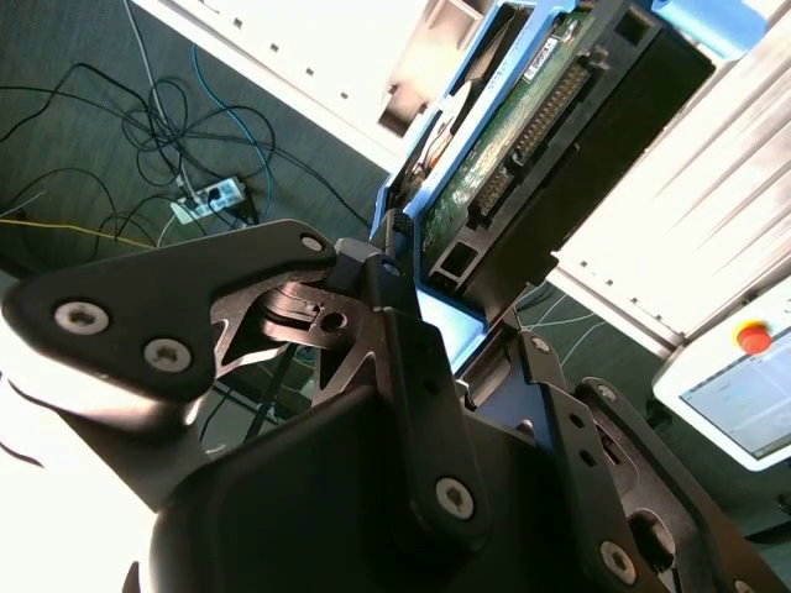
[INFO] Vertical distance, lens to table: 51.5 centimetres
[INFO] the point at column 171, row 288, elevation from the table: 45.1 centimetres
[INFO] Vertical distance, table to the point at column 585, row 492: 45.7 centimetres
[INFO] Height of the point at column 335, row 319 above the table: 41.5 centimetres
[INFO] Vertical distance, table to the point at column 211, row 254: 43.7 centimetres
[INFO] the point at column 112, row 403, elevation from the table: 47.2 centimetres
